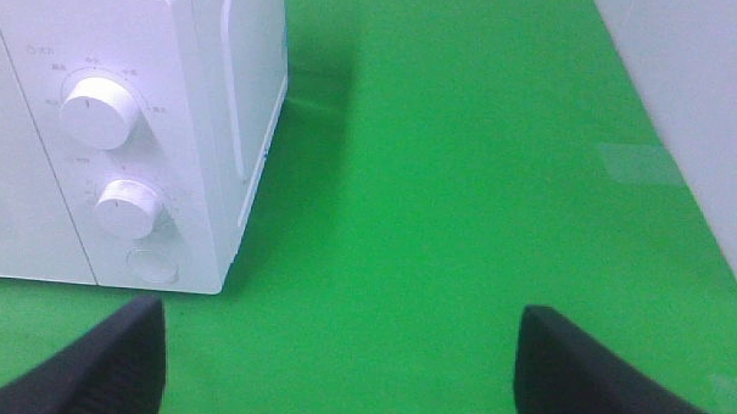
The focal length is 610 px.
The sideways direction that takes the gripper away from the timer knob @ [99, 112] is right.
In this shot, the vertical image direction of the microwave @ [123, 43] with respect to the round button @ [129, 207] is up.
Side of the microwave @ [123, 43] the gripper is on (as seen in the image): right
